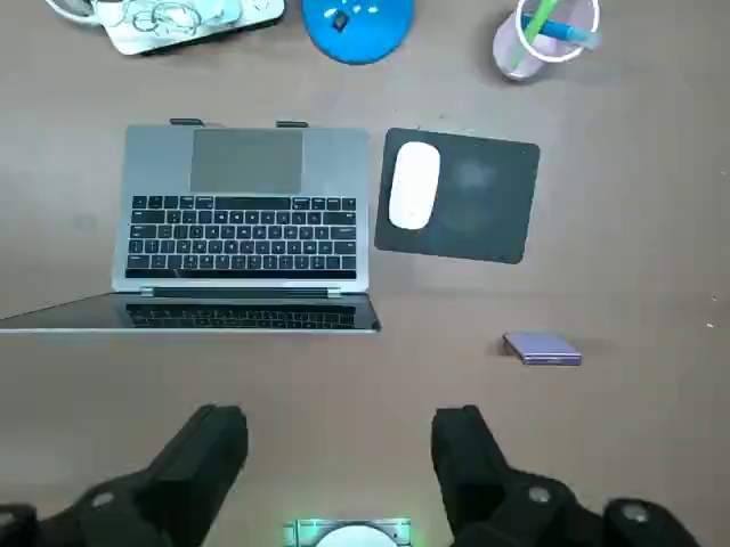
**Question:** Tell me how far it is between the silver laptop near (246, 222) and the small purple phone near (544, 348). Report lengths in millimeters.
**Answer:** 410 mm

**Question:** i need the depth for the silver laptop
Report lengths in millimeters.
**Answer:** 537 mm

**Question:** Do you know how wide the white mouse is, in millimeters?
**Answer:** 56 mm

